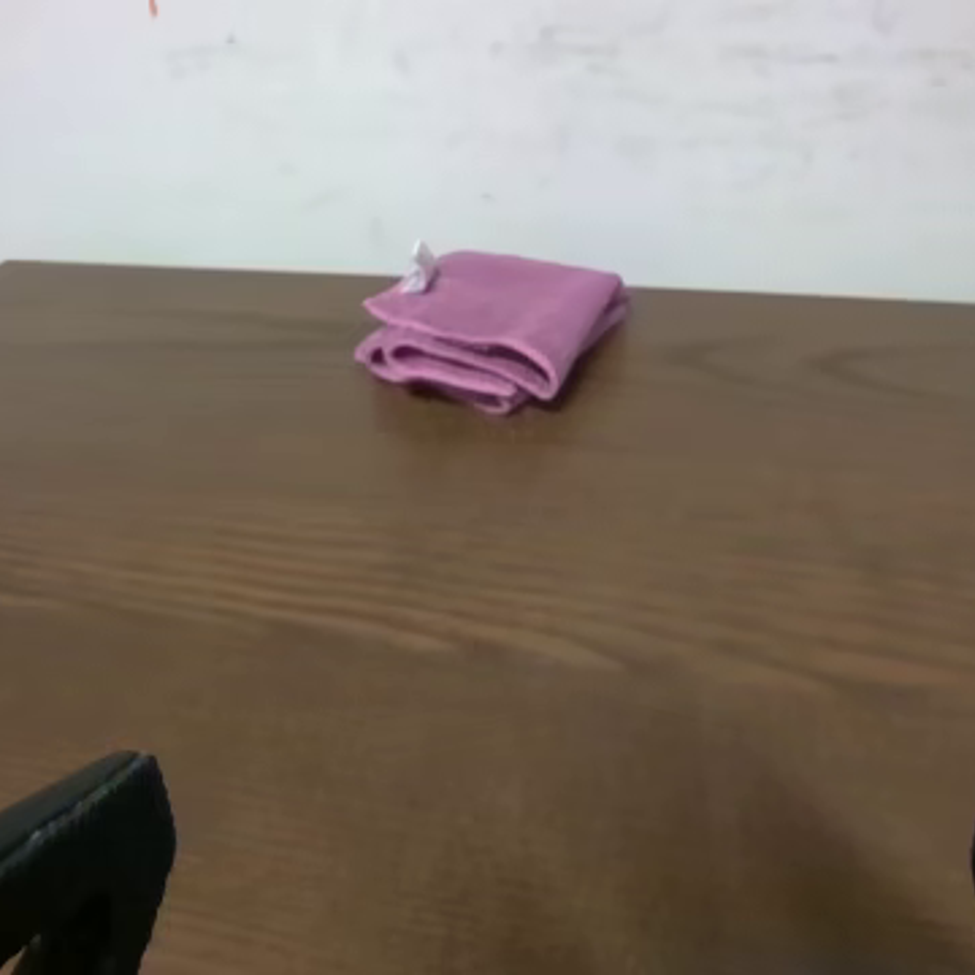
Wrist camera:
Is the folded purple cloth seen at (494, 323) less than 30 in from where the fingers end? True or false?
true
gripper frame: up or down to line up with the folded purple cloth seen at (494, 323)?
down
